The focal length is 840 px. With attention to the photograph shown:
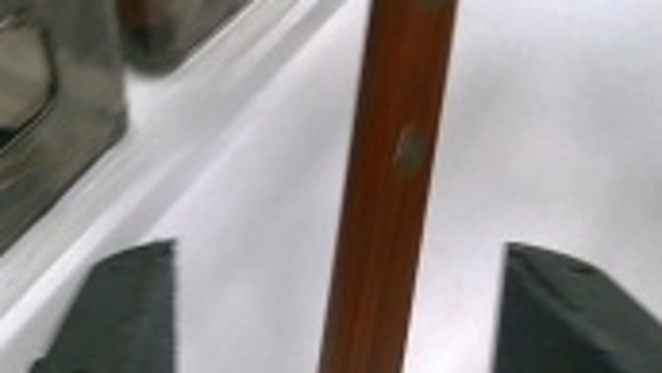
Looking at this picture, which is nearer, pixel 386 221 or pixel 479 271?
pixel 386 221

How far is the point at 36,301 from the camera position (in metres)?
0.211

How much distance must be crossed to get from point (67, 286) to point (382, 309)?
0.107m

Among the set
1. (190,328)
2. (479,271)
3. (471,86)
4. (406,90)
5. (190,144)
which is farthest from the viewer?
(471,86)

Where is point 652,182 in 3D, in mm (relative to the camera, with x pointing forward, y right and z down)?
(261, 96, -1)

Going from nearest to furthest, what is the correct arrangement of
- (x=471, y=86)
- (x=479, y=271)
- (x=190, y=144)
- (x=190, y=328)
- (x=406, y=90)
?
(x=406, y=90) < (x=190, y=328) < (x=479, y=271) < (x=190, y=144) < (x=471, y=86)

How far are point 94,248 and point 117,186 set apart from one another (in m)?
0.025

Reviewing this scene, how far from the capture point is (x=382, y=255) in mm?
141

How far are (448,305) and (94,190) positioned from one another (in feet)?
0.352

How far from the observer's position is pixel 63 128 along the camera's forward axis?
0.753ft

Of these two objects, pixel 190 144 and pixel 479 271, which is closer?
pixel 479 271

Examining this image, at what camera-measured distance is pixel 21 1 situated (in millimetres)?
199

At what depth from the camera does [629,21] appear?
328 millimetres

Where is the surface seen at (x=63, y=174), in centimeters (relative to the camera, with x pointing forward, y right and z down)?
(23.6, -7.7, -0.3)

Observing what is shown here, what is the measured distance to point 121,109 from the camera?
10.03 inches

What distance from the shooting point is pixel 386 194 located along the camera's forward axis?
0.453ft

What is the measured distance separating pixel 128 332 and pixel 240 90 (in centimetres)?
20.4

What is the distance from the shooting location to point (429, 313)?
0.218 meters

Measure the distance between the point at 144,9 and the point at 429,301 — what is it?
130mm

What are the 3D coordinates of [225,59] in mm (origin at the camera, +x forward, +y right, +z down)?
(294, -37, -44)

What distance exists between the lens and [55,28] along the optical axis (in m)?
0.213

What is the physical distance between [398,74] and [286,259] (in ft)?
0.342
